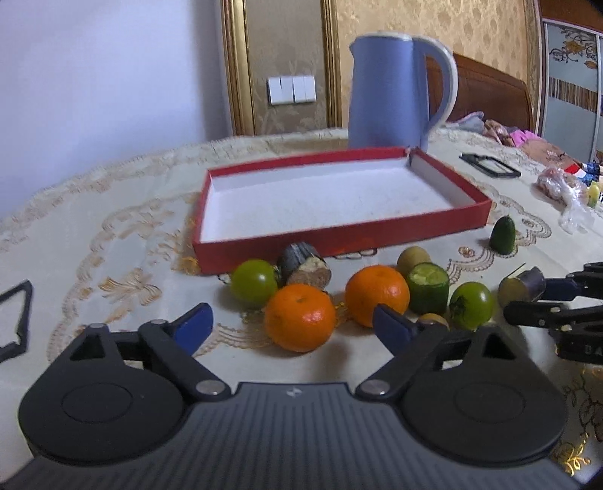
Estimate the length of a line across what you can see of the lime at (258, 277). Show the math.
Real span ≈ 3.4 cm
Edges: (239, 299), (270, 264)
Apparent span = √((270 − 239)² + (299 − 264)²) = 47 px
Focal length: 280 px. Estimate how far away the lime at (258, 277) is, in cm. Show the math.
Depth = focal length × real span / apparent span = 280 × 3.4 / 47 = 20.3 cm
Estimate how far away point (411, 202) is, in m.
0.331
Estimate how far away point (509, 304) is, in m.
0.167
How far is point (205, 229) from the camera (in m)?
0.287
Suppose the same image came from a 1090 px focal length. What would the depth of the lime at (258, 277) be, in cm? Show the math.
Depth = focal length × real span / apparent span = 1090 × 3.4 / 47 = 78.9 cm
